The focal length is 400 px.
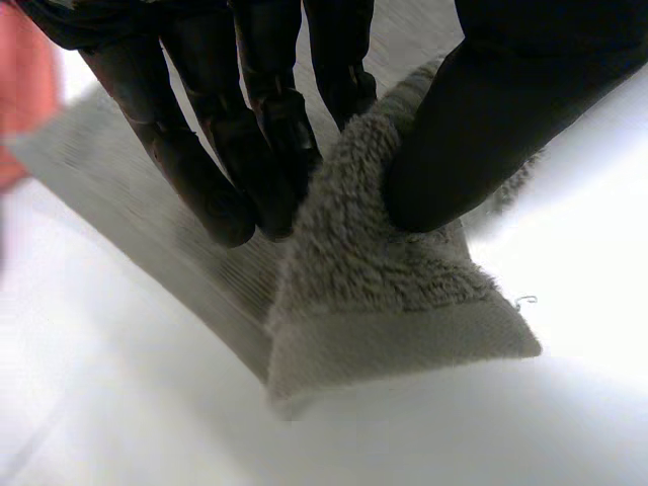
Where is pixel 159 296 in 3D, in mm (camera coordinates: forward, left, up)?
(219, 92, -28)

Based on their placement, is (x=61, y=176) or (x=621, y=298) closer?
(x=621, y=298)

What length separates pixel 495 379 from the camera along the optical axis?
19.4 centimetres

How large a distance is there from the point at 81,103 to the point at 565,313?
0.333m

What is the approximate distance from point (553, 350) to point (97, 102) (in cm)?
32.2

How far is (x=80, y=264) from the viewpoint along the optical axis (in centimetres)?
23.2

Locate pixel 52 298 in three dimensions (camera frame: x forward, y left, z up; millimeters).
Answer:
(227, 157, -30)

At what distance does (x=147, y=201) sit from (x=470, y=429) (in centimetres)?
21.7

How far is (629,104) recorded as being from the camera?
23.6 centimetres

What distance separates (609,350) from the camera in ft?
0.636

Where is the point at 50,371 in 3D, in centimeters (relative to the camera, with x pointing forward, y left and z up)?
(21.2, 14.8, -6.7)

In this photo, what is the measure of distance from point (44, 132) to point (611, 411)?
375 mm

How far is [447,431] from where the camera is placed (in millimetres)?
188

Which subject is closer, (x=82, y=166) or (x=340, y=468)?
(x=340, y=468)

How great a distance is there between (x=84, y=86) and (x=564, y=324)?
0.347m

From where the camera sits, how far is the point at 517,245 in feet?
0.701

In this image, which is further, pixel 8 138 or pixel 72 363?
pixel 8 138

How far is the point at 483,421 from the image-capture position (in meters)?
0.188

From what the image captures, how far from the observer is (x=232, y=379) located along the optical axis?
0.201 meters

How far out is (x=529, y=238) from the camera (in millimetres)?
215

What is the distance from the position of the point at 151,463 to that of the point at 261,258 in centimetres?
11.5
